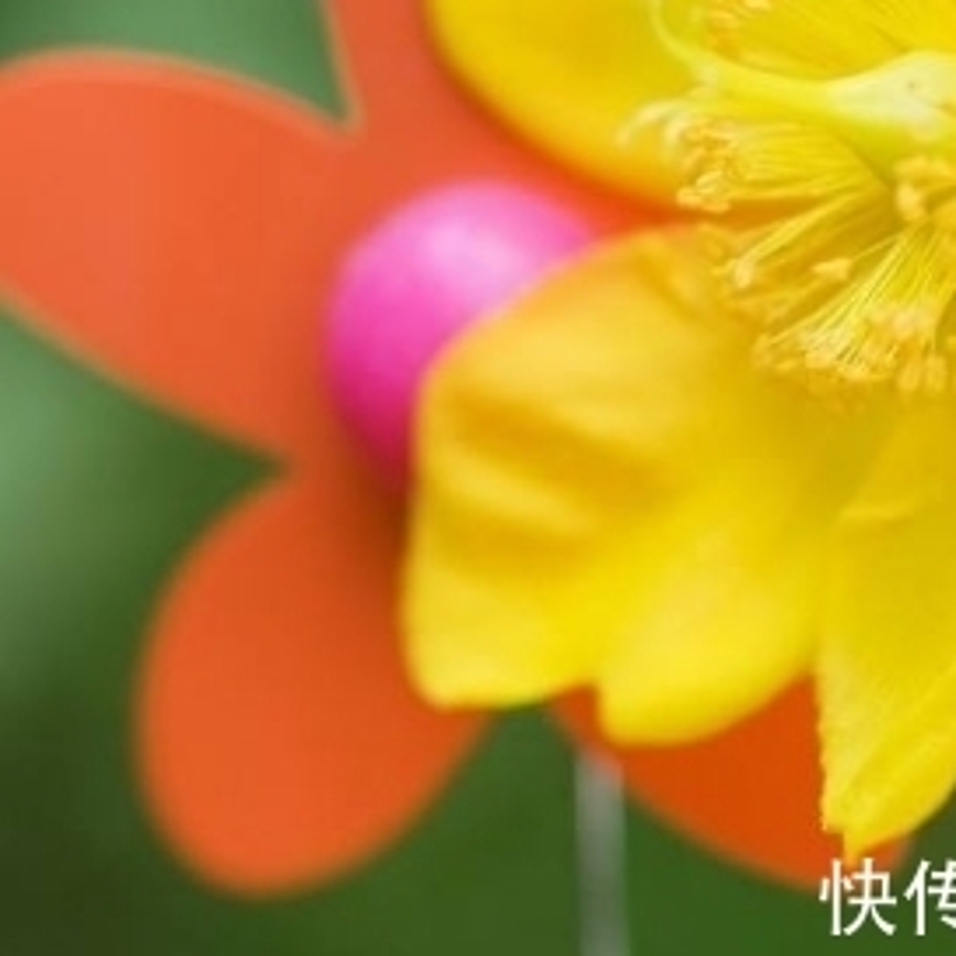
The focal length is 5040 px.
The image puts the flower center at pixel (901, 103) at a depth of 19.6 cm.
Looking through the camera, the spot at (695, 656) is about 20.0 cm away.
Relative to the camera, the pink round bead at pixel (432, 295) sits at a depth of 22.3 cm.
The vector from the yellow flower at pixel (849, 127) to the pink round bead at pixel (432, 295) has a length of 3.4 cm.
Judging by eye, the yellow flower at pixel (849, 127) is 19.6 cm from the camera.
The distance from the camera to the spot at (232, 404) comes out to 23.3 cm.
